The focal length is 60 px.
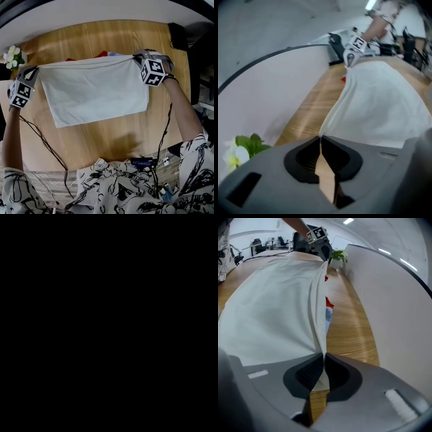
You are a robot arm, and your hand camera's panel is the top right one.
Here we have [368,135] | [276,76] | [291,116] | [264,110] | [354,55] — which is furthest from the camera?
[354,55]

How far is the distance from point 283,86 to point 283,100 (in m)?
0.055

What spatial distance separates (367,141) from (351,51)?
450 mm

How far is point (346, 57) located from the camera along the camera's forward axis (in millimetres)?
329

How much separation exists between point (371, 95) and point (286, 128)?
1.027ft

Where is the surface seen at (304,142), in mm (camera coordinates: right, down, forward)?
(-28, 50, 78)

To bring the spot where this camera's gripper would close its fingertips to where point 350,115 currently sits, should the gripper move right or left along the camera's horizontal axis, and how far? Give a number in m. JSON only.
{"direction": "right", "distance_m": 0.065}

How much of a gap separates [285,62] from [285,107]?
18.8 centimetres

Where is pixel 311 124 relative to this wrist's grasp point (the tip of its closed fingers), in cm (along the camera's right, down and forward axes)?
(-3.9, 0.4, 7.9)

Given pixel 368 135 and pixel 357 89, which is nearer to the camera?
pixel 368 135

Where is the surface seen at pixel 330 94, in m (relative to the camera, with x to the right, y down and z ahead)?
(0.025, -0.055, 0.268)

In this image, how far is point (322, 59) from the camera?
0.498 m

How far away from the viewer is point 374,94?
6.56 inches

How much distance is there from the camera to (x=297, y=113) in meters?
0.249

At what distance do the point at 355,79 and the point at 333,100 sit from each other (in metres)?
0.147

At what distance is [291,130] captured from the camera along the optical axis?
0.628 ft

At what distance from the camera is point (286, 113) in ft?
0.719

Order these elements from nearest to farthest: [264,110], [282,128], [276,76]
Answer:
[264,110] < [276,76] < [282,128]

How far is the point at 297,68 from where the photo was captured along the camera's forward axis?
25.8cm

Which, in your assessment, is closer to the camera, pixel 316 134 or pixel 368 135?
pixel 368 135

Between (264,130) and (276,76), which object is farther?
(276,76)

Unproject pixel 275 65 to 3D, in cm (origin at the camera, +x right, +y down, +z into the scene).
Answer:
(-17.4, -15.0, 16.2)

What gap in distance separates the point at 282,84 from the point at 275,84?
29 millimetres

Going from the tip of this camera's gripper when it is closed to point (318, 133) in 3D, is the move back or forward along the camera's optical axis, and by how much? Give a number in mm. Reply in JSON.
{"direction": "forward", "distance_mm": 51}

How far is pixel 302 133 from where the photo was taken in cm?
17.6

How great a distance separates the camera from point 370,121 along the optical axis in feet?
0.445

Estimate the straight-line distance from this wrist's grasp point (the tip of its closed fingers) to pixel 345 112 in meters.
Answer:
0.084
